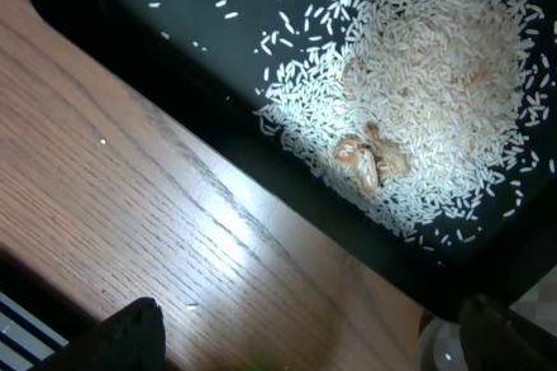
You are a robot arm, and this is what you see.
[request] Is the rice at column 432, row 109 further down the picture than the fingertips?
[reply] No.
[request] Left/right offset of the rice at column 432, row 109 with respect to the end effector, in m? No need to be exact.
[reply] Estimate: 0.06 m right.
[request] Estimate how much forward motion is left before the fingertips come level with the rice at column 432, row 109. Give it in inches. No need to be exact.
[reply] 5 in.
